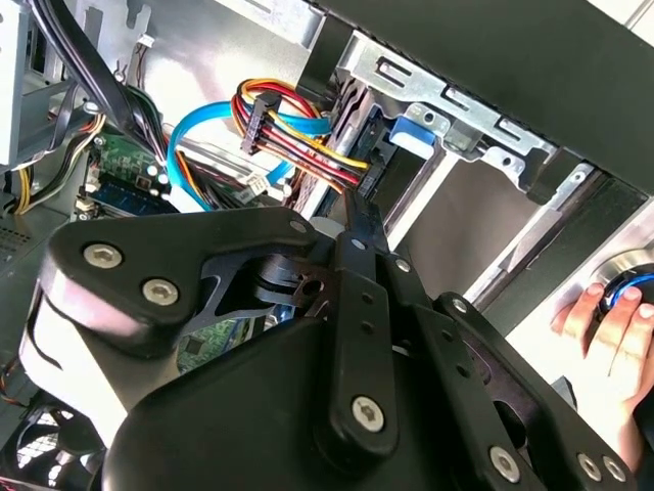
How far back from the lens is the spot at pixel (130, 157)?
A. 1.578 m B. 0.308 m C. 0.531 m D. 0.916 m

B.

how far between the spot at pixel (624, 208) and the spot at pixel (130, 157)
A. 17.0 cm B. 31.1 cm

B.

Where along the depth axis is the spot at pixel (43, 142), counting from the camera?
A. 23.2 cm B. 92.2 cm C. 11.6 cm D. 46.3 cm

A.

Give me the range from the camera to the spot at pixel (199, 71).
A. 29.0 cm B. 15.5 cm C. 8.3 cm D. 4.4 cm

A.

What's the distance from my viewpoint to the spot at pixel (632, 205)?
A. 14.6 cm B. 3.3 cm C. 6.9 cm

A.

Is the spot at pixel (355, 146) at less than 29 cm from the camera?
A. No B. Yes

B.

